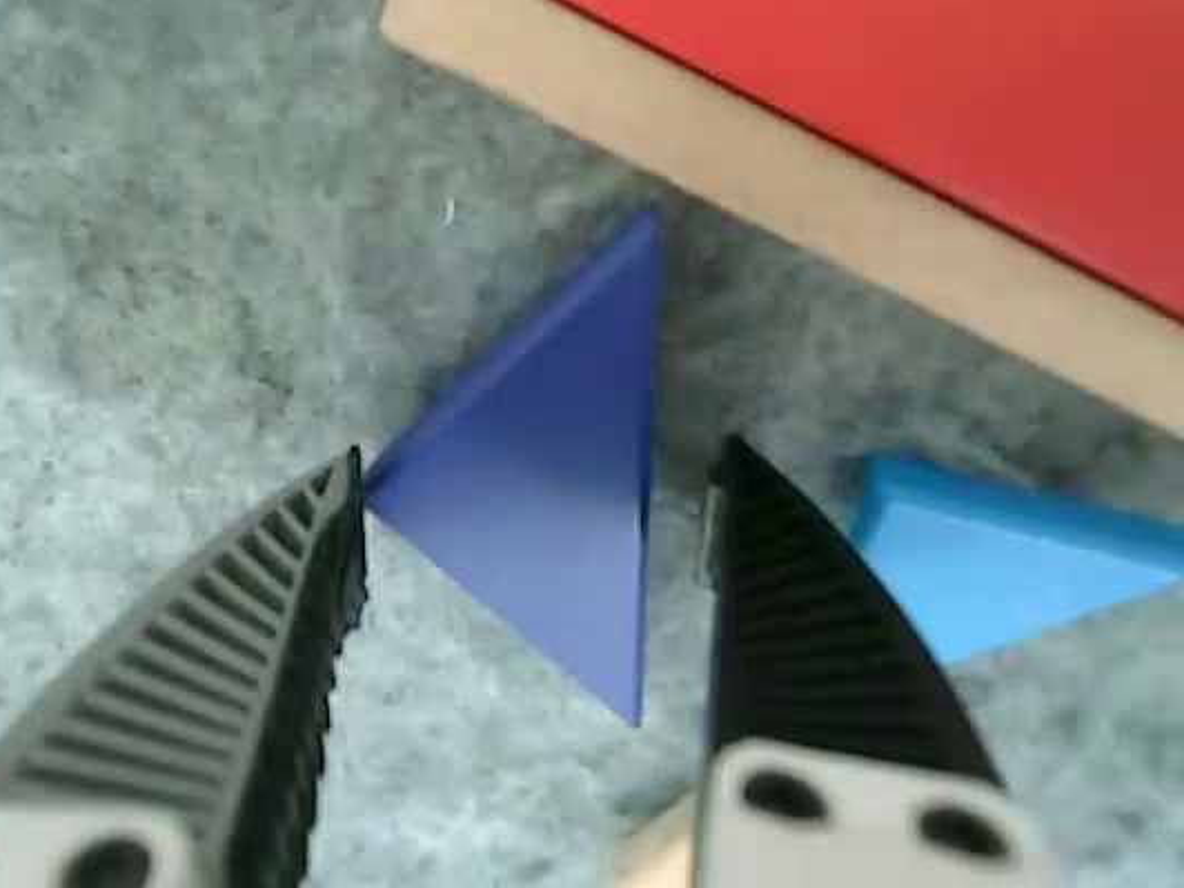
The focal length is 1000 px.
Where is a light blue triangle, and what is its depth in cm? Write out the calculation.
Position in the image: (973, 541)
Edges: (991, 648), (1029, 492)
Size in the image = sqrt((1029 - 991)**2 + (648 - 492)**2) = 161 px
Actual size ~ 1.9 cm
Distance = focal length * actual size / size in the image = 1000 * 1.9 / 161 = 11.8 cm
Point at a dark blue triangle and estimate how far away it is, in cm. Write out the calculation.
Position in the image: (539, 490)
Edges: (378, 456), (649, 468)
Size in the image = sqrt((649 - 378)**2 + (468 - 456)**2) = 271 px
Actual size ~ 3.2 cm
Distance = focal length * actual size / size in the image = 1000 * 3.2 / 271 = 11.8 cm
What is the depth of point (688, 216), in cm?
10.9
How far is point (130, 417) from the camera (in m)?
0.13
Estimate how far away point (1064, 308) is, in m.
0.10
